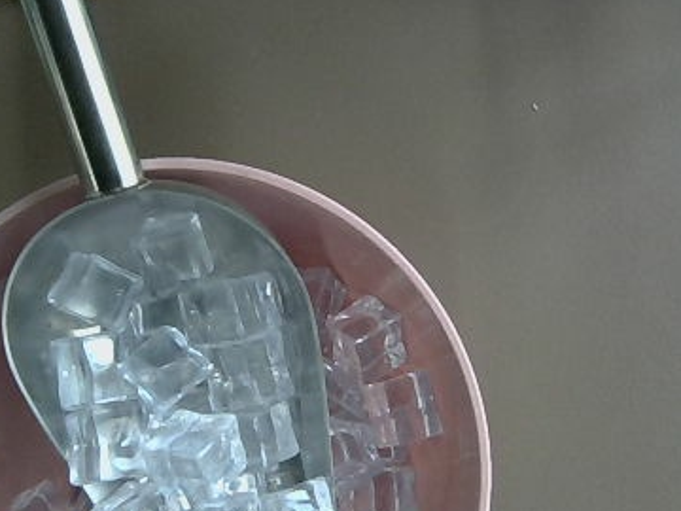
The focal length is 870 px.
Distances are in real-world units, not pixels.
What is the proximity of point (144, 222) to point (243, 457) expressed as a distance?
8.0 cm

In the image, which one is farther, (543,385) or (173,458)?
(543,385)

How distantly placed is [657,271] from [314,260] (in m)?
0.147

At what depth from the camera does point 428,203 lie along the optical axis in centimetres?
37.0

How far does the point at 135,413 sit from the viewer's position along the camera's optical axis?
27.5 centimetres

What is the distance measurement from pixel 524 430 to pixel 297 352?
0.133 metres

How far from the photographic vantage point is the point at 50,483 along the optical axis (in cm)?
33.3

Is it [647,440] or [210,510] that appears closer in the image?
[210,510]

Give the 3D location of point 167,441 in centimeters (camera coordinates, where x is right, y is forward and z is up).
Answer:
(-5.4, 27.1, -5.9)

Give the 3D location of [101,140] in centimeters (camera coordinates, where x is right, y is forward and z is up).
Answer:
(-6.9, 25.3, 3.3)

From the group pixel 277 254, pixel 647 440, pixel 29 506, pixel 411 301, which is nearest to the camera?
pixel 277 254

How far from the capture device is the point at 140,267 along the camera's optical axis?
0.276m

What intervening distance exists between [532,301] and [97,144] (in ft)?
0.645

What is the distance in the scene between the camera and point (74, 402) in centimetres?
27.7

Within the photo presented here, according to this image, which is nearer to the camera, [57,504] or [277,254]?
[277,254]

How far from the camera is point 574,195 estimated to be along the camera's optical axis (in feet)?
1.214

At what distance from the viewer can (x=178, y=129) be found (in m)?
0.373

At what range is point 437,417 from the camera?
12.20 inches

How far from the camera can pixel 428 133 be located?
1.220 ft

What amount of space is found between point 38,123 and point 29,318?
0.433ft

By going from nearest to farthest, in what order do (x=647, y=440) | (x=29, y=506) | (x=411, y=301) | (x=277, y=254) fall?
(x=277, y=254), (x=411, y=301), (x=29, y=506), (x=647, y=440)

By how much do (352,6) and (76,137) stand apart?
0.162m

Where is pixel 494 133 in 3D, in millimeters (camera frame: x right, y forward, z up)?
(64, 372, 51)
